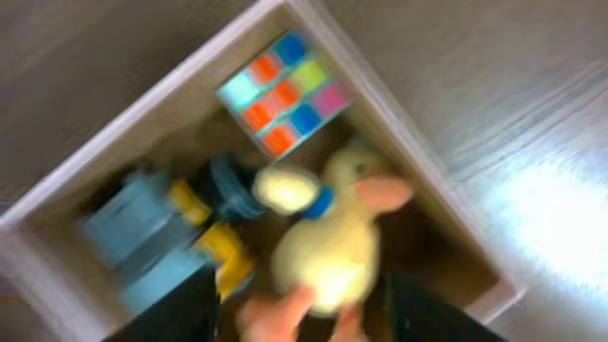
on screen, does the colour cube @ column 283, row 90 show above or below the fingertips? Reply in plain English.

In the picture, the colour cube @ column 283, row 90 is above the fingertips.

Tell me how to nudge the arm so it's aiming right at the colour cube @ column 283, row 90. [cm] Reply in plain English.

Along its own axes, the gripper should go toward the colour cube @ column 283, row 90 by 1.2cm to the left and 3.5cm up.

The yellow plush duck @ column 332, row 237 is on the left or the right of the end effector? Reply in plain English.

To grasp the yellow plush duck @ column 332, row 237, the jaws have to slide right.

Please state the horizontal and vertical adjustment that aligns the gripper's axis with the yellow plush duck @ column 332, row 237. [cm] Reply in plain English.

The in-plane displacement from the gripper axis to the yellow plush duck @ column 332, row 237 amounts to 1.6cm to the right and 4.4cm down.

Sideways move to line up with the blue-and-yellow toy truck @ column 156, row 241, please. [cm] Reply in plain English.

Lining my fingers up with the blue-and-yellow toy truck @ column 156, row 241 takes a sideways move of 8.6cm to the left.

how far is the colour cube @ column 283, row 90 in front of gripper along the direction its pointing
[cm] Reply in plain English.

Moving straight along its axis, the tool tip reaches the level of the colour cube @ column 283, row 90 after 11.5cm.

